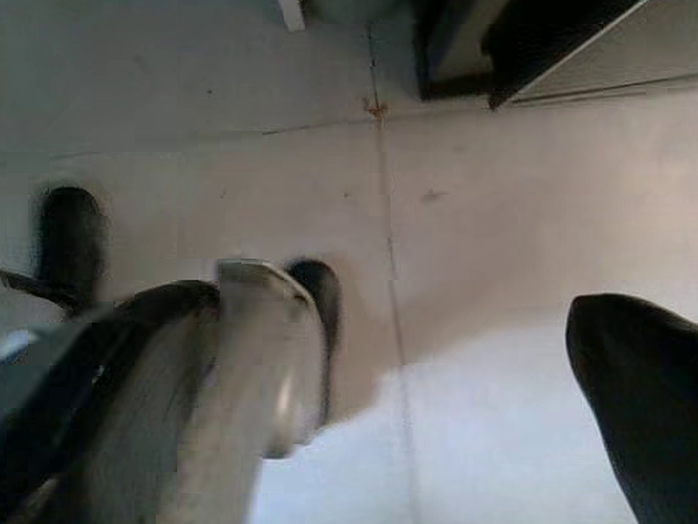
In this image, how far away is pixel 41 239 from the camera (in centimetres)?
55.0

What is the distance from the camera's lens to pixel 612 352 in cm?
8.9

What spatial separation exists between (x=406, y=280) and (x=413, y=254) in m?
0.03

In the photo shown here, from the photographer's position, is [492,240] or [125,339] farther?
[492,240]

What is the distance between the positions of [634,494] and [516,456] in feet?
2.05

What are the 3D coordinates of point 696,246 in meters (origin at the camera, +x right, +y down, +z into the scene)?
(0.408, -0.019, 0.627)

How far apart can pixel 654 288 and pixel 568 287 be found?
104mm

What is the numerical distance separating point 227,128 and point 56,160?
19.1 cm

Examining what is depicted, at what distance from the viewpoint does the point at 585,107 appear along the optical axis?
23.23 inches

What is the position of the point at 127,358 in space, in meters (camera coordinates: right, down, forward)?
(-0.028, 0.012, 0.067)

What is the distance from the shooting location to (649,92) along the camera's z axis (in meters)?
0.59

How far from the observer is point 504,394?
63.9 centimetres

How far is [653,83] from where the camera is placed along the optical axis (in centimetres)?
58.7

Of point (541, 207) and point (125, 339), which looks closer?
point (125, 339)

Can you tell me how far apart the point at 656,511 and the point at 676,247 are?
2.122ft

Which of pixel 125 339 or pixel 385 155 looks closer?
pixel 125 339

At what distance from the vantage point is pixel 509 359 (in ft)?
2.07

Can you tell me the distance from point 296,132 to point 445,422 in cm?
37.8

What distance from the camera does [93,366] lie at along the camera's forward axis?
65mm

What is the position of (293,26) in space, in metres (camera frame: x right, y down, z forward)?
(-0.059, -0.250, 0.562)

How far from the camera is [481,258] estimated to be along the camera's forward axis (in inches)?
24.12
